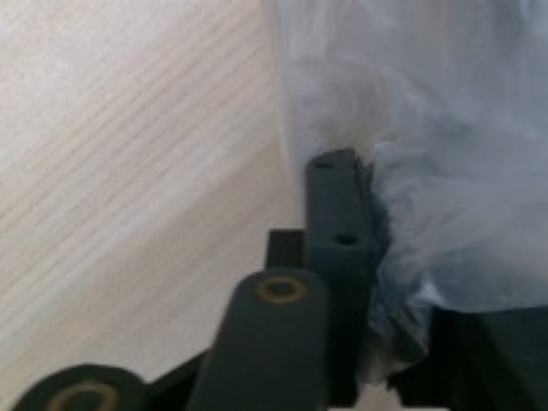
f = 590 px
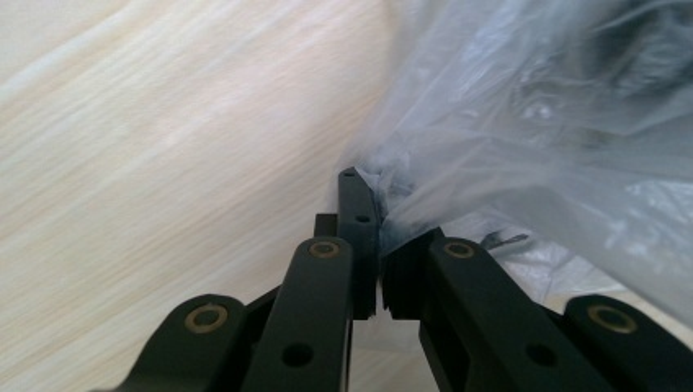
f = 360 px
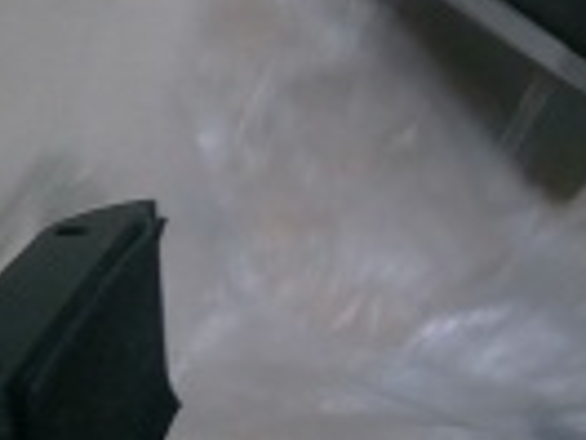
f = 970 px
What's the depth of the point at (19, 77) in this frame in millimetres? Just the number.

151

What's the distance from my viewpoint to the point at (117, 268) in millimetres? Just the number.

92

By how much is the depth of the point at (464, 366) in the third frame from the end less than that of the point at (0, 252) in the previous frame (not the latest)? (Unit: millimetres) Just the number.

42

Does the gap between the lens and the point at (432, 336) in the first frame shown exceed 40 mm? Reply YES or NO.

YES

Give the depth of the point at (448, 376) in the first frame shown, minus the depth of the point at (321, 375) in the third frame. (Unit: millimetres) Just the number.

-60

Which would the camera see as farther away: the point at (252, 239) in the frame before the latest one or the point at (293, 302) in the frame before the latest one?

point at (252, 239) in the frame before the latest one

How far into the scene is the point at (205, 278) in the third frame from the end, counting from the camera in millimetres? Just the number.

119

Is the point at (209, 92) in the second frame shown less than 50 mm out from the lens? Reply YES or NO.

NO

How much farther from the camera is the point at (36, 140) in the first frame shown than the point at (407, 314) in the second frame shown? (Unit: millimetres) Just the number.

34

